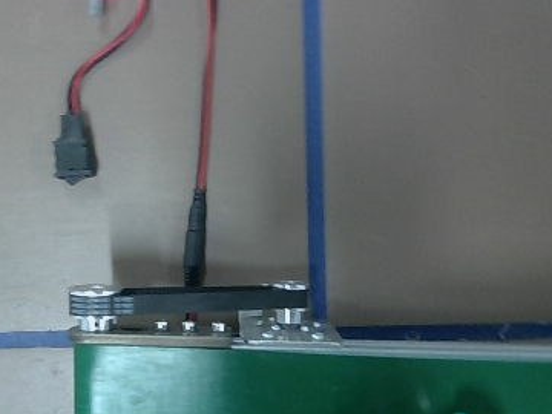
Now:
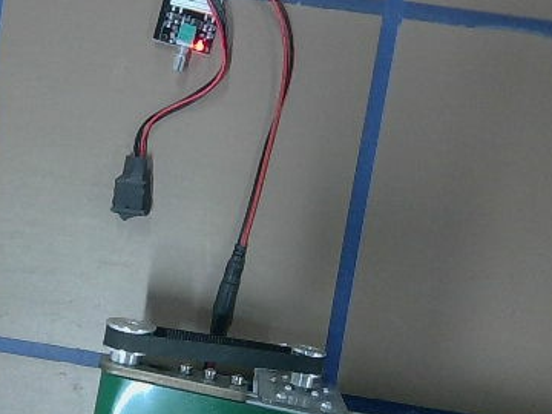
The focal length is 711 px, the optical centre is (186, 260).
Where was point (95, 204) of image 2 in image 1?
[39, 175]
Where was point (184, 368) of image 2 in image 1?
[161, 325]
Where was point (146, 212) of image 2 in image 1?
[93, 172]
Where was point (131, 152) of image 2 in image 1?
[65, 111]
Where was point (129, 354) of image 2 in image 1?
[99, 320]
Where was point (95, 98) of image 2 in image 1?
[17, 62]
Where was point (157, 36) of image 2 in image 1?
out of view
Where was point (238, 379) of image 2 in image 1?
[220, 326]
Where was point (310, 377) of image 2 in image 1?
[297, 313]
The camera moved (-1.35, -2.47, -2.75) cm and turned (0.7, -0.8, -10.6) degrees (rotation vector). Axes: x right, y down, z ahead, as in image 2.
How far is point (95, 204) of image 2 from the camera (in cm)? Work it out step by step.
Same point in image 1: (39, 175)
Lens distortion: small
With the camera's turn undone = (39, 175) rotated by (-0.7, 0.8, 10.6) degrees = (67, 159)
Disparity in y = 159 - 204 = -45 px
Pixels from centre = 159 - 260 = -101 px
Depth = (focal length * move down - pixels from centre * move ahead) / disparity = (711 * (-2.47) - (-101) * (-2.75)) / (-45) = (-1756.17 - 277.75) / (-45) = -2033.92 / (-45) = 45.2 cm
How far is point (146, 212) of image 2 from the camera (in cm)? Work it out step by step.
Same point in image 1: (93, 172)
Lens distortion: small
With the camera's turn undone = (93, 172) rotated by (-0.7, 0.8, 10.6) degrees = (120, 166)
Disparity in y = 166 - 212 = -46 px
Pixels from centre = 166 - 260 = -94 px
Depth = (focal length * move down - pixels from centre * move ahead) / disparity = (711 * (-2.47) - (-94) * (-2.75)) / (-46) = (-1756.17 - 258.5) / (-46) = -2014.67 / (-46) = 43.8 cm
